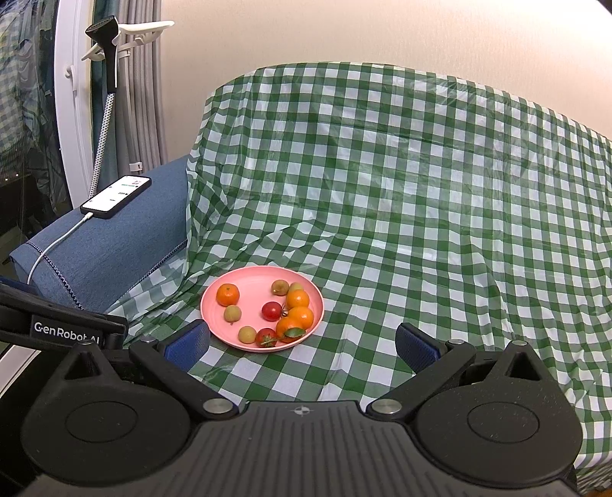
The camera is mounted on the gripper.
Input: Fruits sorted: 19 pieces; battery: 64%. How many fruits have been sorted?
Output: 19 pieces of fruit have been sorted.
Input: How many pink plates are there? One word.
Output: One
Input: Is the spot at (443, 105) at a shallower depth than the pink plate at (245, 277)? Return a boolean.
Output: False
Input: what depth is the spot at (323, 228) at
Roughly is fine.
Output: Roughly 69 centimeters.
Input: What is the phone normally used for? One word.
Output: Communication
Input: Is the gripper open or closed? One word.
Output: Open
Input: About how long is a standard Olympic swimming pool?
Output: 50 metres
